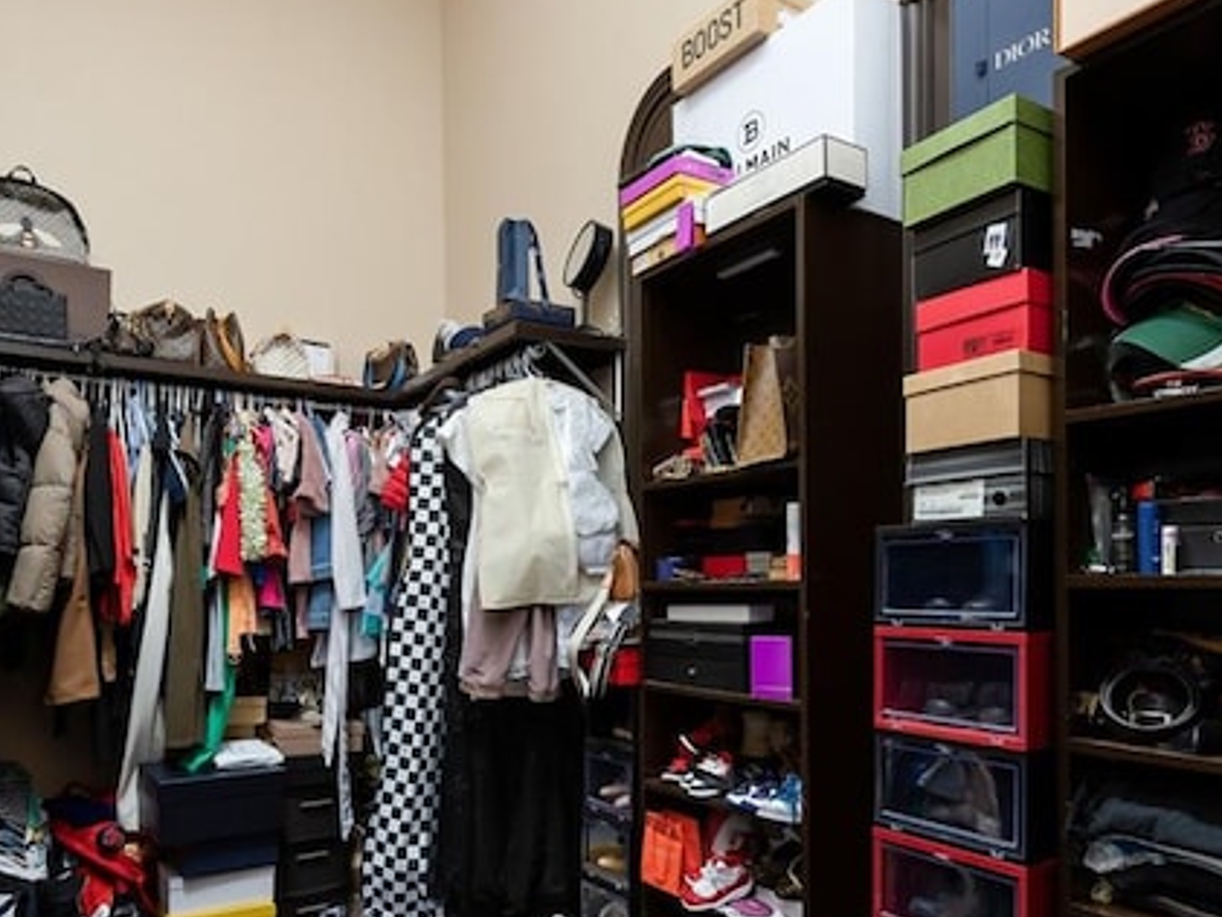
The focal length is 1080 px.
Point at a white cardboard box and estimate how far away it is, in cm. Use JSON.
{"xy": [814, 91], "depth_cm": 209.7}
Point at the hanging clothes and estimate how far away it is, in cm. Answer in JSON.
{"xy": [413, 724], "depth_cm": 296.4}
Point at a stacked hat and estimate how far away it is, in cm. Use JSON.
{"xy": [1191, 265], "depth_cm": 157.1}
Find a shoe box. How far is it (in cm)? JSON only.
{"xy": [965, 906], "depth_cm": 178.9}
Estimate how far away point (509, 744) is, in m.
2.82
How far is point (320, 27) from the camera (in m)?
4.08
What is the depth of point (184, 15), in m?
3.85
